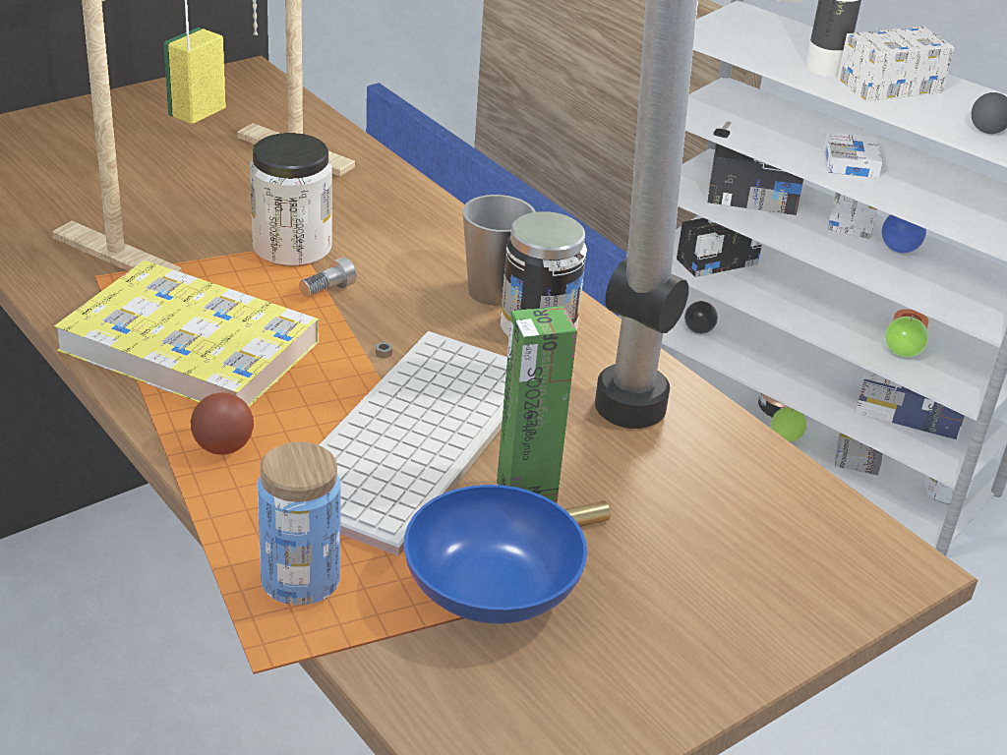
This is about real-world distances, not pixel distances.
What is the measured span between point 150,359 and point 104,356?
0.190ft

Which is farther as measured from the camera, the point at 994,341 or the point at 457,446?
the point at 994,341

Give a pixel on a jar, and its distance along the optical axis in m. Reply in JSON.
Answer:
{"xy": [543, 265], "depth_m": 1.478}

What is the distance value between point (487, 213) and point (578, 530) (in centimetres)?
47.7

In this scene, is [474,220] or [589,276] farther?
[589,276]

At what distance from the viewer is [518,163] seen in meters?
3.11

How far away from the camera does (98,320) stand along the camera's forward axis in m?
1.47

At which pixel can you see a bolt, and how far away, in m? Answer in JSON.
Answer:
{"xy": [329, 277], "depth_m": 1.579}

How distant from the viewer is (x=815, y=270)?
2.51m

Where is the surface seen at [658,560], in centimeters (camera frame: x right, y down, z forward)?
(13.5, 15.9, 129.2)

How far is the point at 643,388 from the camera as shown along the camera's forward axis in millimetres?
1429

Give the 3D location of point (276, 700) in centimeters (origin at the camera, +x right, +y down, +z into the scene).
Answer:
(-30.7, 43.8, 201.5)

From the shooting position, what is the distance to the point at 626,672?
118.4 cm

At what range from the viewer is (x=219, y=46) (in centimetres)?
164.0

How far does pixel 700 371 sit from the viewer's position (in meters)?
2.70

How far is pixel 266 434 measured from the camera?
4.570 feet

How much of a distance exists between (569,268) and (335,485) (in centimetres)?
42.0

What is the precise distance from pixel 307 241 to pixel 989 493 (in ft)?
4.53

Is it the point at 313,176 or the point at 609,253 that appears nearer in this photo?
the point at 313,176
